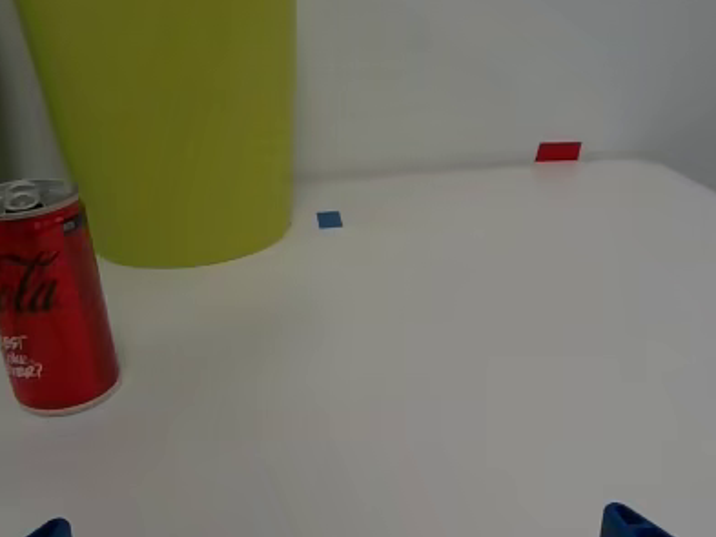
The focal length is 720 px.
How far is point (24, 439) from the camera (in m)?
0.34
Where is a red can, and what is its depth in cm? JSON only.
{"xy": [40, 297], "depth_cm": 32.1}
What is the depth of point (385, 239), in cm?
53.7
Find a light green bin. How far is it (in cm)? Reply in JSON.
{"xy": [159, 71], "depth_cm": 43.4}
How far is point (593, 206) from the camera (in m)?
0.59
